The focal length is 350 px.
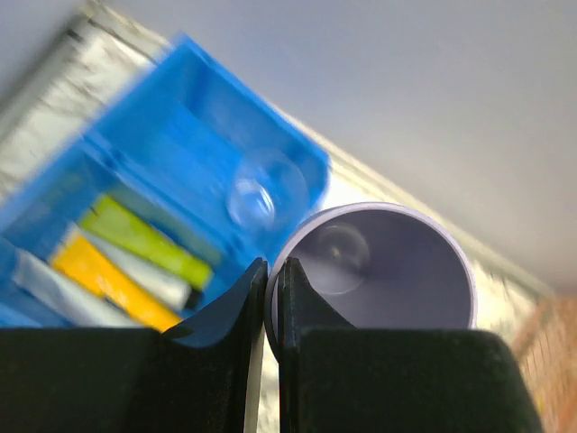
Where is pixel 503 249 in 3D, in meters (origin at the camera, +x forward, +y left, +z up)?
(0.630, -0.381, -0.050)

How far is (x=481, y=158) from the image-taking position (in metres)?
0.450

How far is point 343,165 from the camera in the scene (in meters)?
0.550

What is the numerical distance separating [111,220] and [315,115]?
302 mm

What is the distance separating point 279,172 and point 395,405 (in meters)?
0.452

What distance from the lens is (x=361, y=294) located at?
180 mm

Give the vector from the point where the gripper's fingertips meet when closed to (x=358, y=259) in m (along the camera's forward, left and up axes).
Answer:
(0.035, -0.042, -0.001)

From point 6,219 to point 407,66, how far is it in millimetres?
396

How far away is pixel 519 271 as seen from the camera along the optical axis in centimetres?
65.9

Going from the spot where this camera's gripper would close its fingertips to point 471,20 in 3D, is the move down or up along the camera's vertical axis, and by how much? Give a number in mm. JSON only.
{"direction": "up", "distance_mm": 194}

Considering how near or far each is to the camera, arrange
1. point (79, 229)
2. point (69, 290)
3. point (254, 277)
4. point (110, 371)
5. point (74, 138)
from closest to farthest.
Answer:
point (110, 371) < point (254, 277) < point (74, 138) < point (69, 290) < point (79, 229)

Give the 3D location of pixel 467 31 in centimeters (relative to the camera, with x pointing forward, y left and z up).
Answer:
(31.5, -15.8, 17.1)

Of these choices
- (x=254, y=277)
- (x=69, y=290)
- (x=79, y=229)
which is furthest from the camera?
(x=79, y=229)

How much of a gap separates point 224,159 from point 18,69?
245 mm

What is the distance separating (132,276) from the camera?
37.5cm

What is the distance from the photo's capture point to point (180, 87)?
1.354 feet

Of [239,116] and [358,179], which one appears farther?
[358,179]

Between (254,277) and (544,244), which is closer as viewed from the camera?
(254,277)

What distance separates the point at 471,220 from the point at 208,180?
0.433m

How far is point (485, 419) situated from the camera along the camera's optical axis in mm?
29

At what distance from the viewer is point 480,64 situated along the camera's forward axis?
33.8 cm

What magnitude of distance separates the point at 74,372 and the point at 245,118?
40.7 cm

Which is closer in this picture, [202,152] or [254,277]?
[254,277]

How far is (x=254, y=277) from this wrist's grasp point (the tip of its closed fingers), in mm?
34

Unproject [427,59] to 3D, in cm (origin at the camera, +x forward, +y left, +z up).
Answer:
(35.6, -13.8, 16.4)

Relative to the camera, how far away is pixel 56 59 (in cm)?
43.0

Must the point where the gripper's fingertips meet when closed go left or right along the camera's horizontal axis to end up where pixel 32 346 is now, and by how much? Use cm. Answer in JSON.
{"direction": "left", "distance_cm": 1.7}
